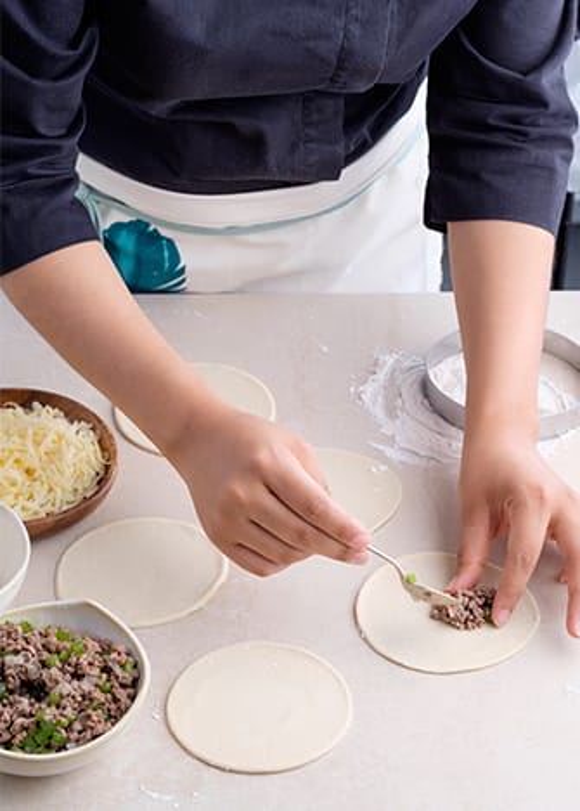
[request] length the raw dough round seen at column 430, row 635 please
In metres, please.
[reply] 0.12 metres
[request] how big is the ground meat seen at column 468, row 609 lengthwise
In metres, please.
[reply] 0.04 metres
